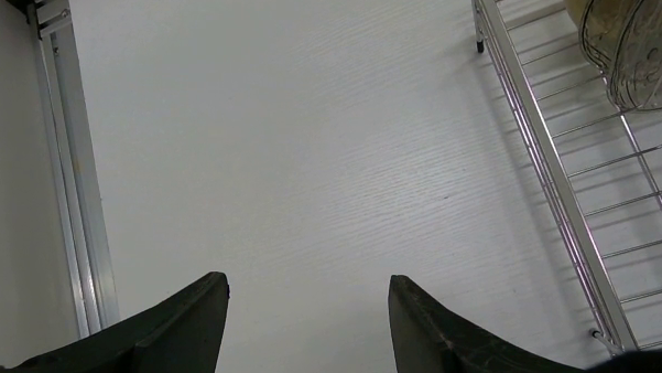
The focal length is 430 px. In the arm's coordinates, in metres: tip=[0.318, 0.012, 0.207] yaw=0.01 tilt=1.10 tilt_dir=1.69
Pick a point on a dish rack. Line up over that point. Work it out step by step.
Dish rack: pixel (607, 162)
Where the gripper would land: (369, 306)
Gap right in the picture ≈ 0.173 m
Gap up in the picture ≈ 0.097 m
Picture right, in the arm's axes = (cos(yaw), sin(yaw)) = (cos(0.01), sin(0.01)) = (1.000, 0.010)
Picture up, in the arm's axes = (-sin(yaw), cos(yaw)) = (-0.010, 1.000)
Move = gap right * picture right + gap up * picture up = 0.173 * (1.000, 0.010) + 0.097 * (-0.010, 1.000) = (0.172, 0.099) m
Goal = tip + move = (0.318, 0.012) + (0.172, 0.099) = (0.490, 0.111) m
Distance to move = sqrt(0.172^2 + 0.099^2) = 0.198 m
Lined up before moving (within 0.02 m)? 0.198 >= 0.02, so no
